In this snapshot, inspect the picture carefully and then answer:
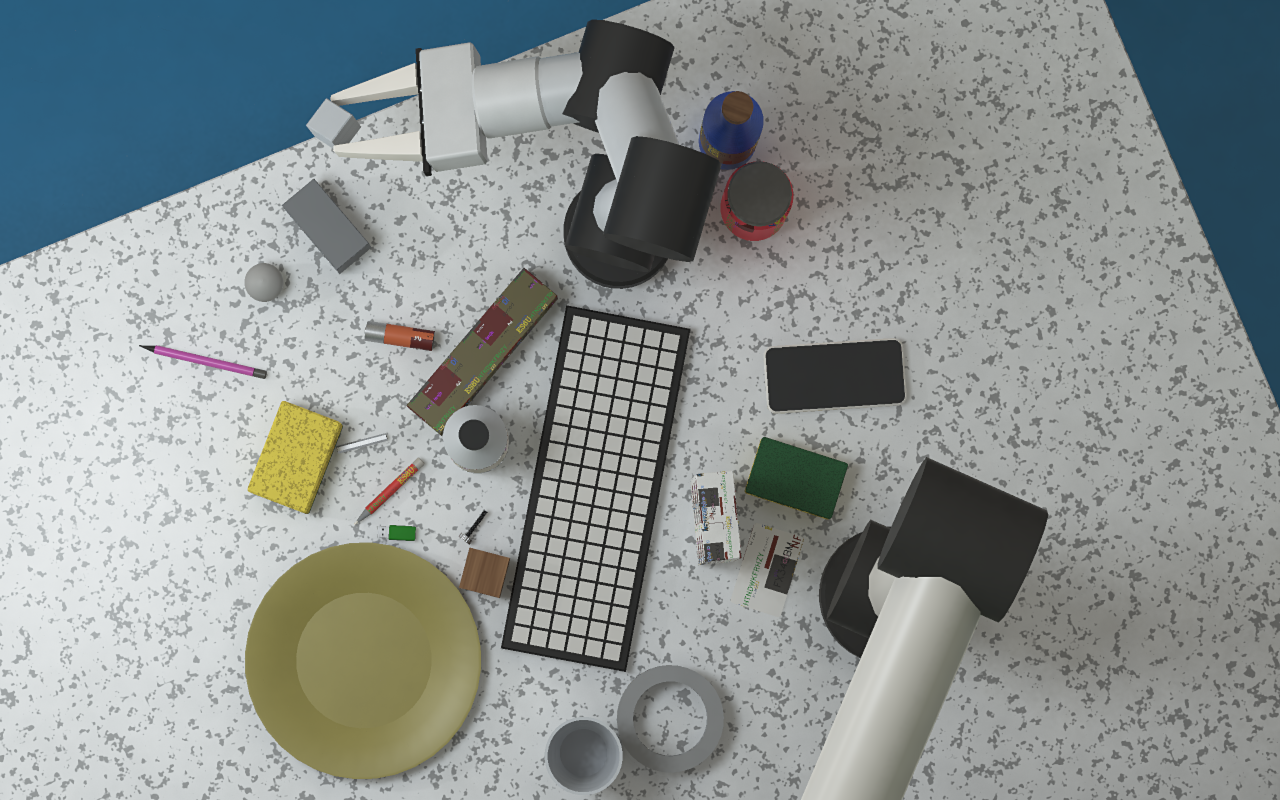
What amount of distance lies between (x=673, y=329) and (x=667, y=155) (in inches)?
16.23

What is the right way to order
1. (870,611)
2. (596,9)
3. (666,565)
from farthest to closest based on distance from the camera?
1. (596,9)
2. (666,565)
3. (870,611)

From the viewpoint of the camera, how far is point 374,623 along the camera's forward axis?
346.5 cm

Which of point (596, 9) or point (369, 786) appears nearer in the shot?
point (369, 786)

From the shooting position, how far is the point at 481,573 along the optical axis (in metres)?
3.43

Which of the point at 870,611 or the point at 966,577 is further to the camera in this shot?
the point at 870,611

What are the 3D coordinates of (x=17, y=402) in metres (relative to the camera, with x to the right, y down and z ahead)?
(-0.639, 0.003, 3.478)

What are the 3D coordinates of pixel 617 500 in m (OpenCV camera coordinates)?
(-0.023, 0.103, 3.465)

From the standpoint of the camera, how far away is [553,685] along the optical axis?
11.377 feet

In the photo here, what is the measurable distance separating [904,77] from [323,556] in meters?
0.78

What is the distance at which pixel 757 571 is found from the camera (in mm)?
3479

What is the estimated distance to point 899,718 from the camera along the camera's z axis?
9.642 ft

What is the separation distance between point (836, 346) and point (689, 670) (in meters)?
0.37

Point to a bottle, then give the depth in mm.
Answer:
[476, 439], 3344 mm

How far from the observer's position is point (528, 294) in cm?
345.6

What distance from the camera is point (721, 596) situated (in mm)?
3477

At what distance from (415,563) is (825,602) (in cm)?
42.0

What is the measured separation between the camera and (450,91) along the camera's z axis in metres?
3.27
